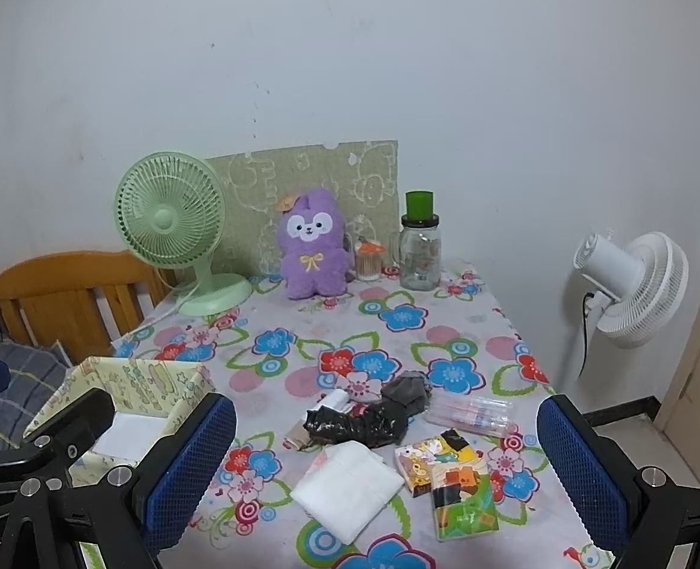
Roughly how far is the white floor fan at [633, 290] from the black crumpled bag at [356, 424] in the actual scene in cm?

68.7 cm

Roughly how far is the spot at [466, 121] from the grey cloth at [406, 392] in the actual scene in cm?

59.3 cm

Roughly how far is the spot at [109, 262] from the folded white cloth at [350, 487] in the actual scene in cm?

85.1 cm

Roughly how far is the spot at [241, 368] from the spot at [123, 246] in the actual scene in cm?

57.2 cm

